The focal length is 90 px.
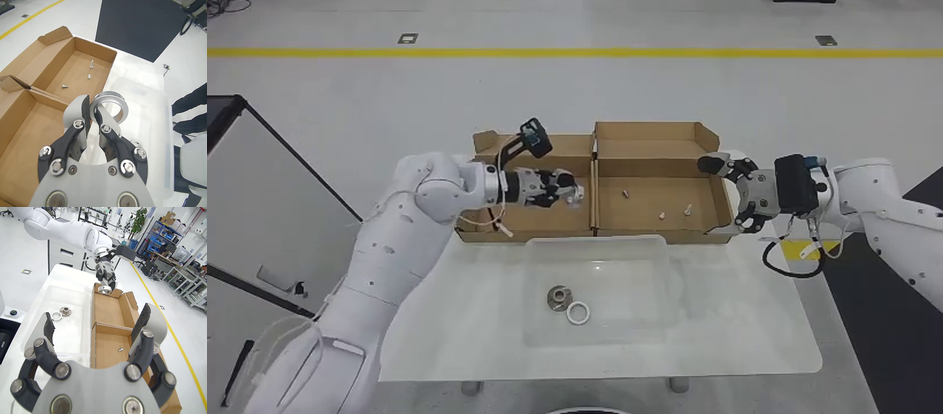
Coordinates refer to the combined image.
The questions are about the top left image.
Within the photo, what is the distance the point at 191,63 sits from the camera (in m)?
2.299

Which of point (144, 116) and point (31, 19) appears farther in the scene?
point (31, 19)

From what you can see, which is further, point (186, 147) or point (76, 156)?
point (186, 147)

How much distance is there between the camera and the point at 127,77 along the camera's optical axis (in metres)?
0.466

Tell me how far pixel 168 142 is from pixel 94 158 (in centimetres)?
27.7

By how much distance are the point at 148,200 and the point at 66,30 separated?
0.557m

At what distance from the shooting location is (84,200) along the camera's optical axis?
4.4cm

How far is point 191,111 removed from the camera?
153.1 centimetres

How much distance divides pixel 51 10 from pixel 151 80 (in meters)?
2.868

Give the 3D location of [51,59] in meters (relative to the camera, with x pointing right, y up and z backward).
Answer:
(-0.193, 0.163, -0.327)

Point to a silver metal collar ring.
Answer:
[115,95]

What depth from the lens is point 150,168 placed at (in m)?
0.307

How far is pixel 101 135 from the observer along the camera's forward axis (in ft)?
0.285

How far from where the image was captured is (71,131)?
0.080 metres

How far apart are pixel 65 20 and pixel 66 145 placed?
263.7 centimetres

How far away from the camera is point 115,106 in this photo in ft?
1.248

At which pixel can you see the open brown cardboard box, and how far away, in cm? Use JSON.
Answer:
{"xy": [19, 137], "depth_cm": 25.0}

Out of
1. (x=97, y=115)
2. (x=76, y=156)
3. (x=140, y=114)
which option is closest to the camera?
(x=76, y=156)

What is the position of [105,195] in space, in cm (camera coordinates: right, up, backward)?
(0.1, -4.9, -4.7)
